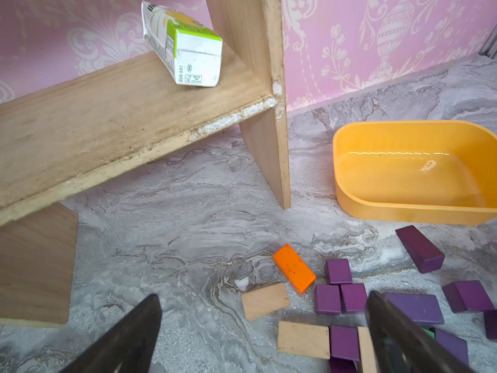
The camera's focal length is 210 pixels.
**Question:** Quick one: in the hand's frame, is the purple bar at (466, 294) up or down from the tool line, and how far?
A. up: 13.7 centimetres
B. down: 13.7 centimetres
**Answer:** B.

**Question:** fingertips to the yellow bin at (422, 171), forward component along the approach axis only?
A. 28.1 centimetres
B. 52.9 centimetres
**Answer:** A.

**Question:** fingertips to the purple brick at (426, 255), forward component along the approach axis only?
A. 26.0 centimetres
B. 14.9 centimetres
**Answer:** B.

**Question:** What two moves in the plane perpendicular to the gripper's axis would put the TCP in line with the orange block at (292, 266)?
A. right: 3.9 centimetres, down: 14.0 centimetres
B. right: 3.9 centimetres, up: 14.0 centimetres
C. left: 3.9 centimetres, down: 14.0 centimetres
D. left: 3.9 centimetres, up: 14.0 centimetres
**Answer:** A.

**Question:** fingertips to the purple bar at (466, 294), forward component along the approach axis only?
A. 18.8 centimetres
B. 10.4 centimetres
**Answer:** B.

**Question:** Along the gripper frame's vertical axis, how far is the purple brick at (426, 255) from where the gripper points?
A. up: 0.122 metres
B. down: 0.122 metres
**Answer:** B.

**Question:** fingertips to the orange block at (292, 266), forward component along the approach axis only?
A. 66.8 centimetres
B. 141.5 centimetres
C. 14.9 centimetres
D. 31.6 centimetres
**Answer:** C.

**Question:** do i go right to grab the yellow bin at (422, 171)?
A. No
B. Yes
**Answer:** B.

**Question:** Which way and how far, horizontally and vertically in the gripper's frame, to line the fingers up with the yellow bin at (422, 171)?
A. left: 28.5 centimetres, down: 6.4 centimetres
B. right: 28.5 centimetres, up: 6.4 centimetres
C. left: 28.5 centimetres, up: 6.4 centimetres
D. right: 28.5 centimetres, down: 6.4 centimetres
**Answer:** D.

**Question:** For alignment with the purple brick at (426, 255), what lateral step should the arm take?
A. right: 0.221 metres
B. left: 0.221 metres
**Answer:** A.

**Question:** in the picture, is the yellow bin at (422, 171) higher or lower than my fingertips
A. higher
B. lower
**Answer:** A.

